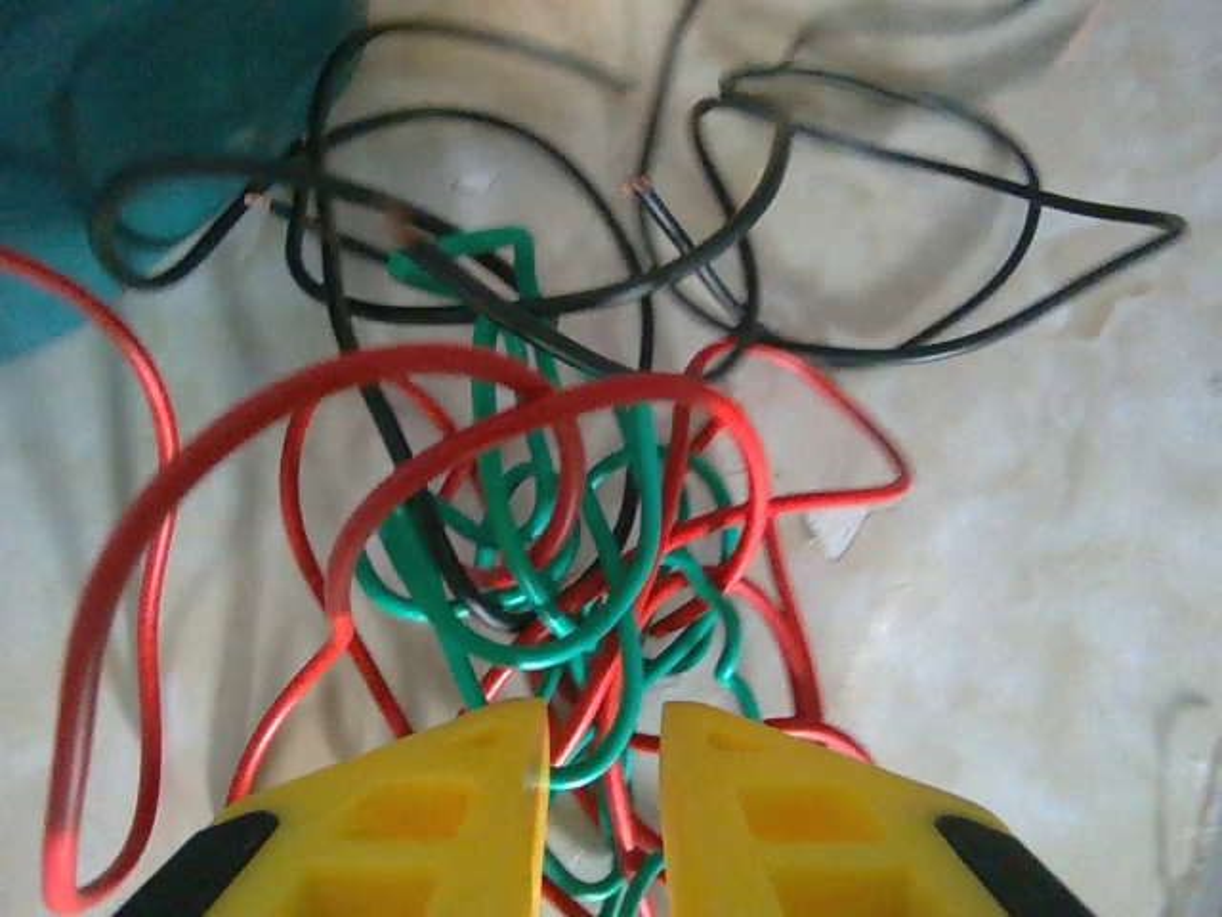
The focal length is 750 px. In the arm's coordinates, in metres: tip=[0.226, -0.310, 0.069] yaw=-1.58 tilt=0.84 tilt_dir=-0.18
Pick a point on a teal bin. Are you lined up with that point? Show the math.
Teal bin: pixel (111, 85)
Where the gripper would land, going straight down: (574, 741)
Offset right in the image ≈ -0.077 m
Offset up in the image ≈ 0.089 m
Image right, in the arm's axes = (cos(yaw), sin(yaw)) = (cos(-1.58), sin(-1.58)) = (-0.009, -1.000)
Image up, in the arm's axes = (-sin(yaw), cos(yaw)) = (1.000, -0.009)
Move = offset right × image right + offset up × image up = -0.077 × (-0.009, -1.000) + 0.089 × (1.000, -0.009) = (0.090, 0.076) m
Goal = tip + move = (0.226, -0.310) + (0.090, 0.076) = (0.316, -0.234) m
Length of the move = √(0.090² + 0.076²) = 0.118 m
Lined up (within 0.02 m)? 0.118 ≥ 0.02, so no
